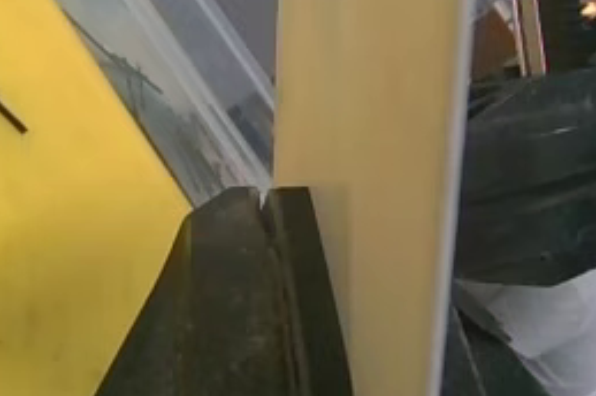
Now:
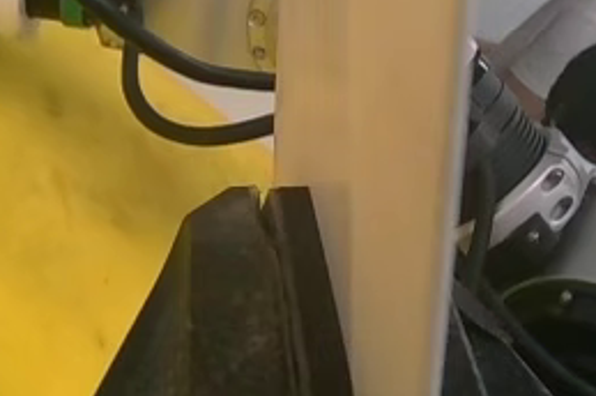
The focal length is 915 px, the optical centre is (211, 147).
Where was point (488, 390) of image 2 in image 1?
on the gripper
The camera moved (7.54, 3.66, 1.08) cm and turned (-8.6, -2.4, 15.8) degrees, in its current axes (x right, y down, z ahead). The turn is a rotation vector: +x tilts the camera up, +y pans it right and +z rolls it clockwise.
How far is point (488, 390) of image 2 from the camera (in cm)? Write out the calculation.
Match in image 1: it moves with the camera, so can't triangulate
Depth by eye: about 6.7 cm
